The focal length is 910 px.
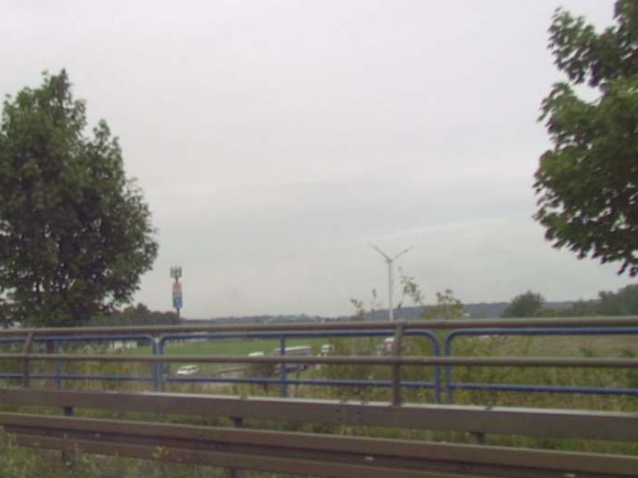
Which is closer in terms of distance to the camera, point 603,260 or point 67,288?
point 603,260

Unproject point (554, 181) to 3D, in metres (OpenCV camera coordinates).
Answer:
(3.10, -0.73, 13.44)

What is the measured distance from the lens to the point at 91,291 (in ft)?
60.1

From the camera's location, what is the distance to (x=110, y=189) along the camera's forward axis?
1837 centimetres

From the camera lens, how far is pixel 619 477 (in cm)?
560

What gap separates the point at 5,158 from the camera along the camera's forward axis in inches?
676

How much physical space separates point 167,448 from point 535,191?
247 inches

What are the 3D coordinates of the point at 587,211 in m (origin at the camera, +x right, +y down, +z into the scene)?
(3.34, -0.30, 12.68)

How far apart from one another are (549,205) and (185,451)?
24.3 ft

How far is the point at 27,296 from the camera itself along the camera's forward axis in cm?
1795

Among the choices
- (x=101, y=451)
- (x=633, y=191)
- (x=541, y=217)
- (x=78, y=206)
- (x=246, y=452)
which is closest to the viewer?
(x=246, y=452)

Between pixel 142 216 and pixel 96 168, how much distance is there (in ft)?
4.56

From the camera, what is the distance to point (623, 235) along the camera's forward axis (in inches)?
493

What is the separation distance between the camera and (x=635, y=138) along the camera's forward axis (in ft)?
36.6

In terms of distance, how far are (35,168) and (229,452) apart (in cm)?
1138

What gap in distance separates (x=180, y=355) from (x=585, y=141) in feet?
20.6

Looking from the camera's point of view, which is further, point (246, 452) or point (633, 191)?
point (633, 191)

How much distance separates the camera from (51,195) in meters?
16.9

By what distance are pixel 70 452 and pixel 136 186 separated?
11.2 metres

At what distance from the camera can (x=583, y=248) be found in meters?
11.9

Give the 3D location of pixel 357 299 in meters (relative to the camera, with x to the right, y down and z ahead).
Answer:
(0.55, 0.92, 14.66)

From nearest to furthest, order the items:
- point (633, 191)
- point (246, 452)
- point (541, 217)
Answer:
1. point (246, 452)
2. point (633, 191)
3. point (541, 217)

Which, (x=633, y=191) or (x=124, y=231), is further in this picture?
(x=124, y=231)
